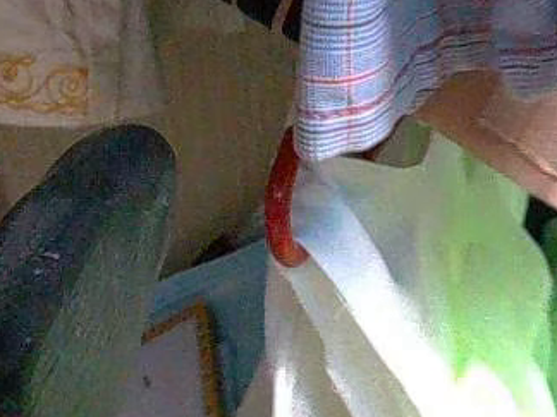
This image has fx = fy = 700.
the surface at (447,110) distance from lens: 0.167m
the surface at (420,371) distance from lens: 0.222m
the surface at (305,40) distance from lens: 0.121m
the surface at (446,398) distance from lens: 0.230m
the surface at (79,253) distance from lens: 0.071m
the surface at (334,47) distance from lens: 0.119m
depth at the surface at (116,373): 0.084m
distance between the surface at (446,398) and the surface at (305,40): 0.151m
